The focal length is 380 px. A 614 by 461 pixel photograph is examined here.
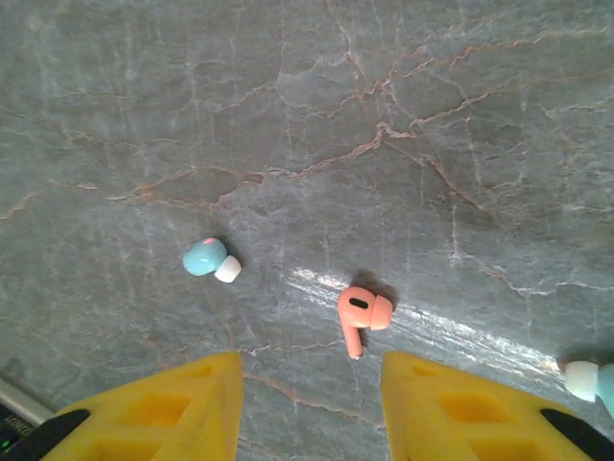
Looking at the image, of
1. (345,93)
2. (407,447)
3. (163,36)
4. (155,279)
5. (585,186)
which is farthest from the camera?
(155,279)

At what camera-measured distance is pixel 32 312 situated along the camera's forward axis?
25.9 cm

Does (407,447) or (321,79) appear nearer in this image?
(407,447)

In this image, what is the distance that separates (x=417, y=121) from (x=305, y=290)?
8.4cm

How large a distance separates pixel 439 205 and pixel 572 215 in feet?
0.134

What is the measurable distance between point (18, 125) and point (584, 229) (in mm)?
284

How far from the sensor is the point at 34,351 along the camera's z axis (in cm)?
27.1

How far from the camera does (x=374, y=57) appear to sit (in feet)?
0.433

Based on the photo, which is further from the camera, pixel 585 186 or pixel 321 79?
pixel 321 79

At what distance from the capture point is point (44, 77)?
200 mm

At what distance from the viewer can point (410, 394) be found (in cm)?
7.0

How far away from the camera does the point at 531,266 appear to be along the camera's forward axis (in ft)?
0.419

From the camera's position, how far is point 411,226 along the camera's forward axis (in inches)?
5.54

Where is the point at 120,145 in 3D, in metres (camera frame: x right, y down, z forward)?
(-0.097, -0.042, 0.190)

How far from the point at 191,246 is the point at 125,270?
53 mm

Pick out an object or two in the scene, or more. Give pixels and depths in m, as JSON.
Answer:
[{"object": "teal earbud", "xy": [207, 257], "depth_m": 0.167}, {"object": "coral earbud", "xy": [363, 312], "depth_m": 0.143}]

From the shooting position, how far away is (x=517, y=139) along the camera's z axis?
0.396 ft

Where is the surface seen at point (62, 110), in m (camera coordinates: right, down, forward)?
(-0.134, -0.063, 0.200)
